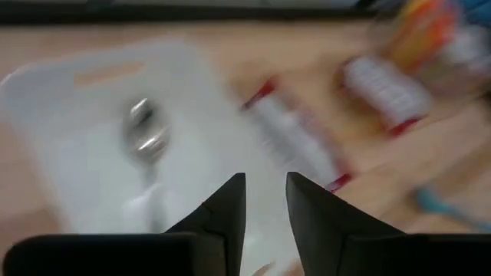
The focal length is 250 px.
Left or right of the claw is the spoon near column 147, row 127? Left, as far as I can tell.
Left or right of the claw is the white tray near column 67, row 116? Left, as far as I can tell.
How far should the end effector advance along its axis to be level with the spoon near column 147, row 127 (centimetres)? About 14.3cm along the axis.
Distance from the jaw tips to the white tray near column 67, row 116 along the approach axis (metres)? Close to 0.125m.
